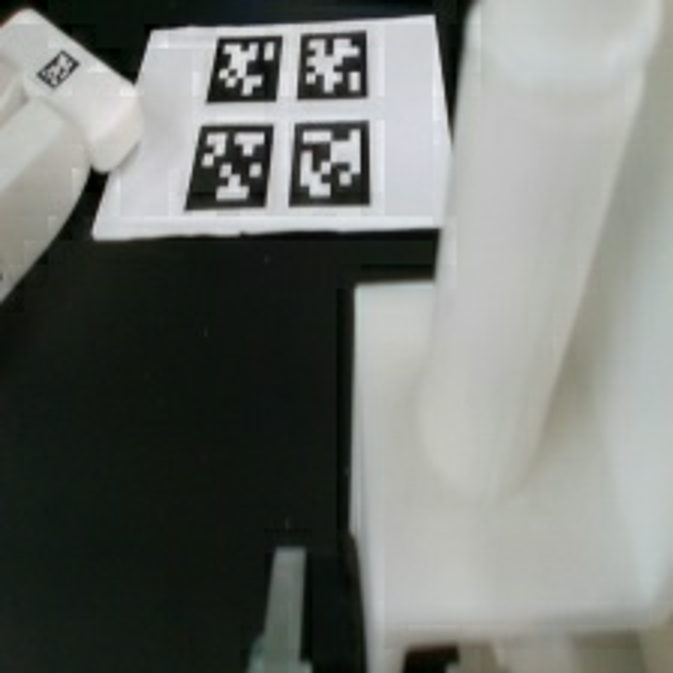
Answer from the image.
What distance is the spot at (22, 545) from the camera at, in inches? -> 7.8 in.
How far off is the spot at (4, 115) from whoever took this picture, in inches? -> 11.0 in.
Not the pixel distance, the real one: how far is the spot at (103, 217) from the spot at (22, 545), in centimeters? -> 11.5 cm.
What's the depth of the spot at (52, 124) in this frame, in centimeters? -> 26.1 cm.
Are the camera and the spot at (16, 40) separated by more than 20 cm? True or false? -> True.
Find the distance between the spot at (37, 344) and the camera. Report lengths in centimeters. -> 24.0 cm.
